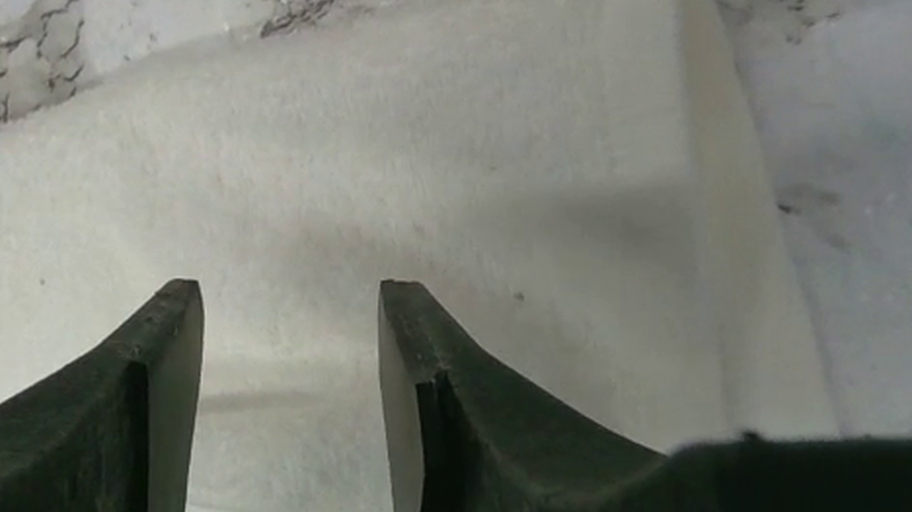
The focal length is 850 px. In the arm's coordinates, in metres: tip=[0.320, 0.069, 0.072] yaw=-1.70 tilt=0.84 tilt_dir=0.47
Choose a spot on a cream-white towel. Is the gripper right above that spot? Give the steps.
Cream-white towel: pixel (488, 141)
Spot straight below the gripper: (419, 229)
Gap right in the picture ≈ 0.016 m
Gap up in the picture ≈ 0.022 m
Picture right, in the arm's axes = (cos(yaw), sin(yaw)) = (cos(-1.70), sin(-1.70)) = (-0.129, -0.992)
Picture up, in the arm's axes = (-sin(yaw), cos(yaw)) = (0.992, -0.129)
Move = gap right * picture right + gap up * picture up = 0.016 * (-0.129, -0.992) + 0.022 * (0.992, -0.129) = (0.020, -0.019) m
New position = tip + move = (0.320, 0.069) + (0.020, -0.019) = (0.340, 0.050) m
Length of the move = sqrt(0.020^2 + (-0.019)^2) = 0.028 m
Lined up (within 0.02 m)? 0.028 >= 0.02, so no
